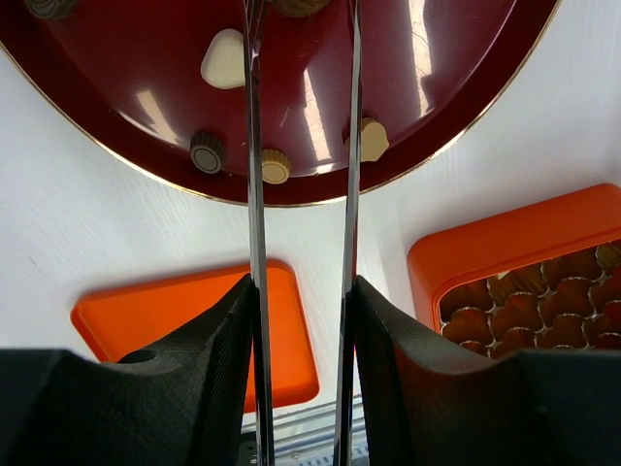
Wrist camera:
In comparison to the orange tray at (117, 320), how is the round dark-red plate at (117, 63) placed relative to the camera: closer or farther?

closer

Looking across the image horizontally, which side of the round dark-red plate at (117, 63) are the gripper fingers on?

right

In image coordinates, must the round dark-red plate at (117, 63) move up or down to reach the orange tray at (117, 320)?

down

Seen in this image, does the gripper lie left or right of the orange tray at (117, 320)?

right

